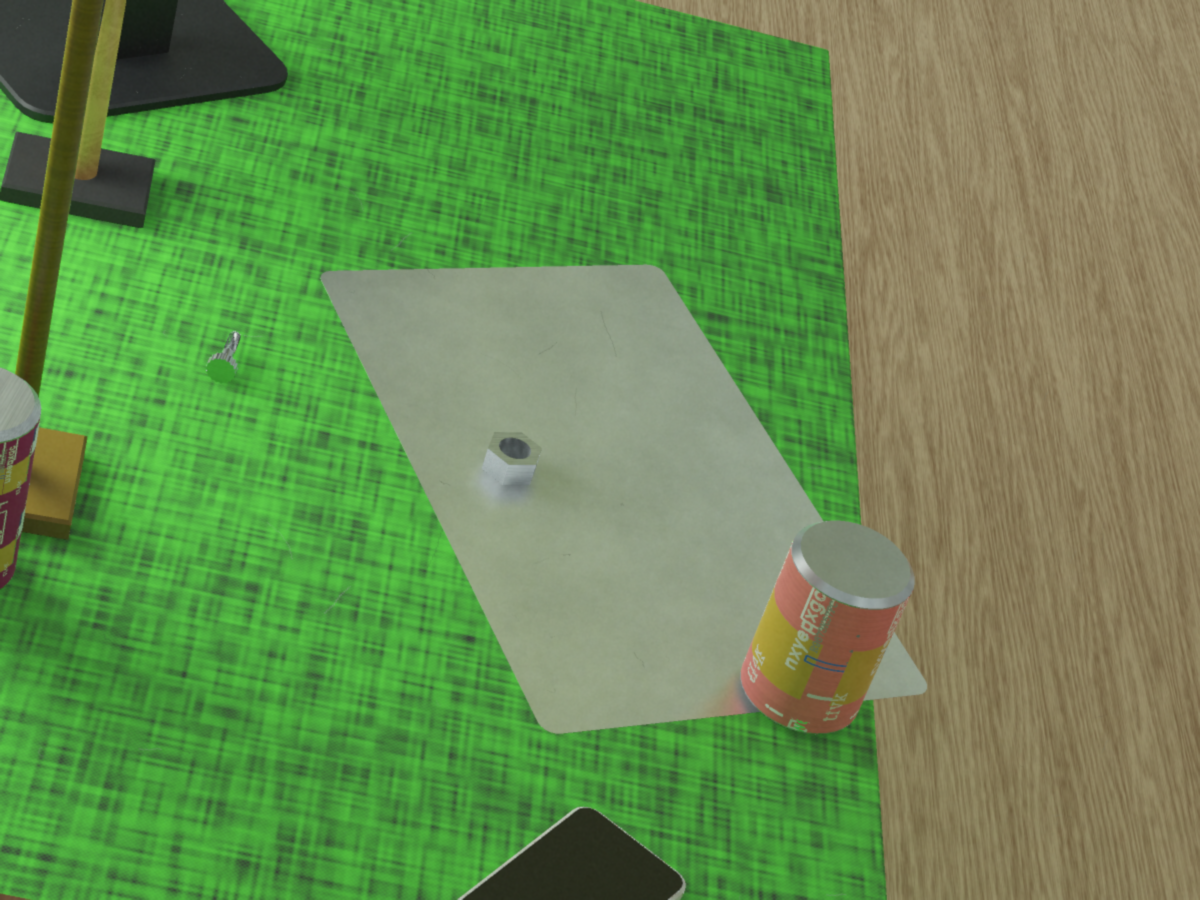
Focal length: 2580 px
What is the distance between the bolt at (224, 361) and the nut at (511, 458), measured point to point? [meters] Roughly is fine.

approximately 0.2 m

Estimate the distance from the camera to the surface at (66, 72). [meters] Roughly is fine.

approximately 1.3 m

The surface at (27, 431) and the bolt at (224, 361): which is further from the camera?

the bolt at (224, 361)

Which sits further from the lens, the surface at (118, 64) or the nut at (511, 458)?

the surface at (118, 64)

